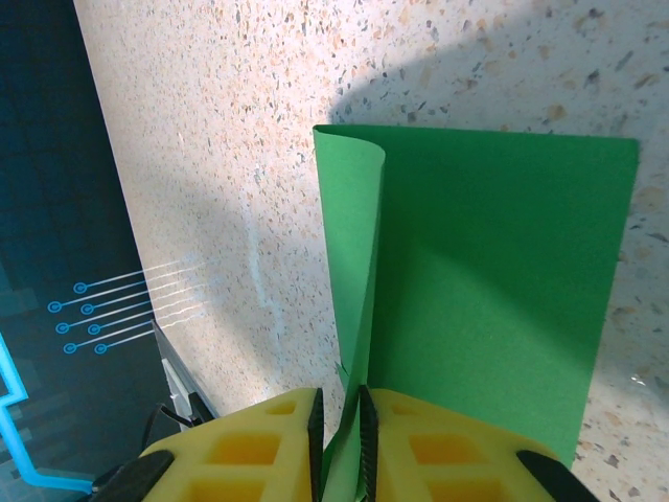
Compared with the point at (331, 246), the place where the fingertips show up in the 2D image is lower.
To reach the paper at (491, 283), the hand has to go right.
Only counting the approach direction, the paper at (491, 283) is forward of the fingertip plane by 2.3 cm.
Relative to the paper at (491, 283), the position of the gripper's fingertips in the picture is lower.
